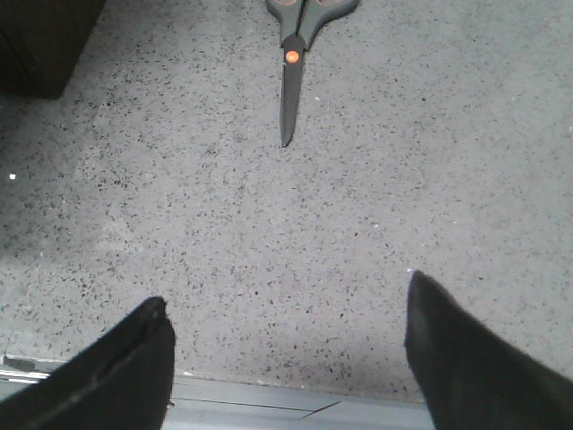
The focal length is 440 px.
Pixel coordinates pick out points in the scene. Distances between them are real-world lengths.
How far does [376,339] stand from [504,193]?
0.141 meters

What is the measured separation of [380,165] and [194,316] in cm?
16.0

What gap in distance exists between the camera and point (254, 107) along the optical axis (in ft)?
1.066

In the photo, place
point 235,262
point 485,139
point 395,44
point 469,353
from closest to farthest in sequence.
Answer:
point 469,353, point 235,262, point 485,139, point 395,44

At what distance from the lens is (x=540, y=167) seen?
0.320m

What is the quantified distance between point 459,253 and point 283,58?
19.7 centimetres

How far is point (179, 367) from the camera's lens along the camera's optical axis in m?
0.238

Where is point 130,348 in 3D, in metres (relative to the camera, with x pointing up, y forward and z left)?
(-0.029, 0.088, 0.030)

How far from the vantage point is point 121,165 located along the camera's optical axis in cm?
29.3

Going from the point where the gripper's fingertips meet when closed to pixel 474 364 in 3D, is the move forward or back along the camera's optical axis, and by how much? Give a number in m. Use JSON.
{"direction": "back", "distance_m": 0.036}

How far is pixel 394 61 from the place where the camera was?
1.178 feet

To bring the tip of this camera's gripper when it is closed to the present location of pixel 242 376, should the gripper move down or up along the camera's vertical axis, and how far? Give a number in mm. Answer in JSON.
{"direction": "down", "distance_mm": 61}

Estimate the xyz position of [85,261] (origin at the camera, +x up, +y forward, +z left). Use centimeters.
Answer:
(-3.3, 26.1, 11.7)

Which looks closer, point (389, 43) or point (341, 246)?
point (341, 246)

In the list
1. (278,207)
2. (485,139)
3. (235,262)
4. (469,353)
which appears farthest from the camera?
(485,139)

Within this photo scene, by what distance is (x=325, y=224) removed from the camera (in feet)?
0.934

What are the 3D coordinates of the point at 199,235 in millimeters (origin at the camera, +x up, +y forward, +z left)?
(-19, 275, 53)

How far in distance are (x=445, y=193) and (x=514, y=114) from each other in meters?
0.099

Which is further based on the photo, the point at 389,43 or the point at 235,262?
the point at 389,43

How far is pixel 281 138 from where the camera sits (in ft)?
1.029

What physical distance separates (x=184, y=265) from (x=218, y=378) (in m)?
0.067

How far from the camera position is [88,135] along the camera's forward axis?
0.988 feet

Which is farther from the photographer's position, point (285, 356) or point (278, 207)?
point (278, 207)

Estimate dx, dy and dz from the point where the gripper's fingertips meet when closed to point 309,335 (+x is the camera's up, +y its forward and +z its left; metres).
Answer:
(-0.042, 0.135, -0.012)

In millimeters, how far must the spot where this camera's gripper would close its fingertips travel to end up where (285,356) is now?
138

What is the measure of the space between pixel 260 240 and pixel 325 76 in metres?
0.148

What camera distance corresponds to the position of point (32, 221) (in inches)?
10.63
